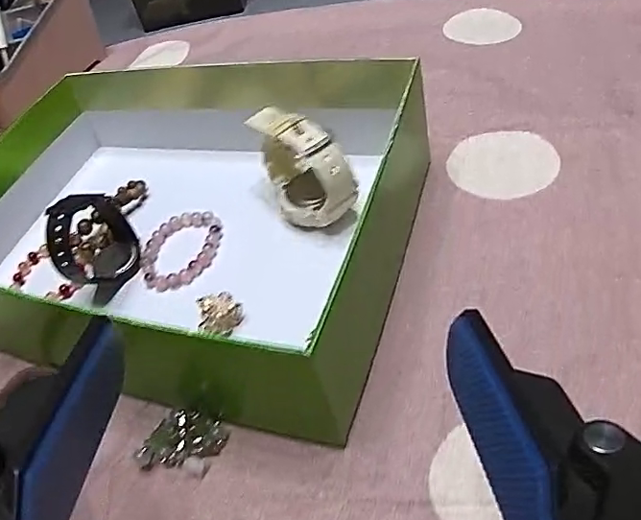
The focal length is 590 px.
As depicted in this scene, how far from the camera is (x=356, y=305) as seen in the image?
24.0 cm

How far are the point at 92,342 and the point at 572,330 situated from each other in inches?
9.00

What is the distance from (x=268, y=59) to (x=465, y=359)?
0.458 meters

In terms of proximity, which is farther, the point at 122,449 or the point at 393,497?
the point at 122,449

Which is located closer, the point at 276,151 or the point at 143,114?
the point at 276,151

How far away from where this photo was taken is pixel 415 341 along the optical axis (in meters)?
0.282

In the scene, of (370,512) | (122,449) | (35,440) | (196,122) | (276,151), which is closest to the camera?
(35,440)

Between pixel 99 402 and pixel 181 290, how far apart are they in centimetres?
23.0

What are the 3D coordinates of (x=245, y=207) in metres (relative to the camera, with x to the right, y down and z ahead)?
(-0.048, -0.033, 0.373)

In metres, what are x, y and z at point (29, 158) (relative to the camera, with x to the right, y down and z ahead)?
(-0.213, -0.069, 0.391)

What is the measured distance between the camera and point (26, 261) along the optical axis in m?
0.375

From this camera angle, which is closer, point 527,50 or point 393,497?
point 393,497

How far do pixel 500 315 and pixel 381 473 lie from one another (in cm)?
9.8

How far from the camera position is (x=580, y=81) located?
1.325 feet

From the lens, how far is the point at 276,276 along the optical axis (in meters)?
0.327

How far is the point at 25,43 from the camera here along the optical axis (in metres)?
0.498

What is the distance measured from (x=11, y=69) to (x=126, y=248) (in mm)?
276

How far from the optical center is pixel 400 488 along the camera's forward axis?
0.760 ft

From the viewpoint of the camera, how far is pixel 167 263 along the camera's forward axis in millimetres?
350

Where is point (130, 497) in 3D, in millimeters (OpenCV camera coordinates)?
(-85, 112, 247)

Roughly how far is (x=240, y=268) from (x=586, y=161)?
22.3 cm

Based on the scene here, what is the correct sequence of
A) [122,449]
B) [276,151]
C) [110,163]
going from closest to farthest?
[122,449] < [276,151] < [110,163]

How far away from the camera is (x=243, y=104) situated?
383 millimetres
